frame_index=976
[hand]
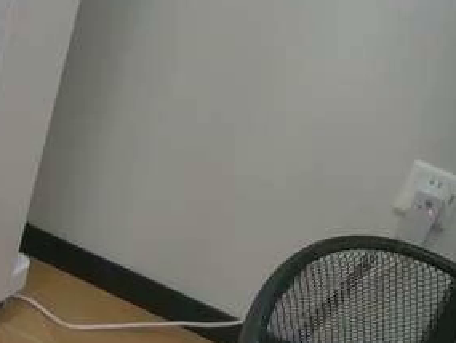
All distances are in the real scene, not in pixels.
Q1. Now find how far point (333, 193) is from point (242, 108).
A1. 205 millimetres.

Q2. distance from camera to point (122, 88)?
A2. 1110 millimetres.

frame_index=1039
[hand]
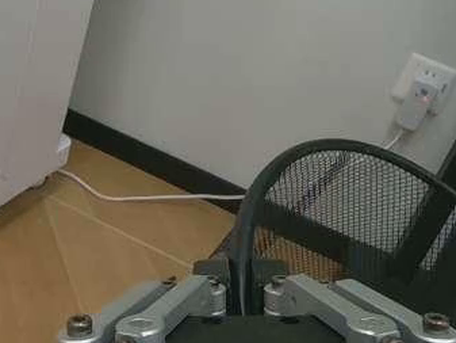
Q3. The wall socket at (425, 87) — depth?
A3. 920 millimetres.

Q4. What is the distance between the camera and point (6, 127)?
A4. 714 millimetres.

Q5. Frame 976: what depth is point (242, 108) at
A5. 1059 millimetres.

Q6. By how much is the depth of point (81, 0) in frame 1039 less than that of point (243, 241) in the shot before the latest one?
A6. 338 millimetres.

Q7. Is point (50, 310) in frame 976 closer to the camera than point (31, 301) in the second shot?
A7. No.

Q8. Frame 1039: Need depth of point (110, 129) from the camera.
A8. 1156 millimetres.

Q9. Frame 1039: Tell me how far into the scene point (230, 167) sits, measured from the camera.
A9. 1112 millimetres.

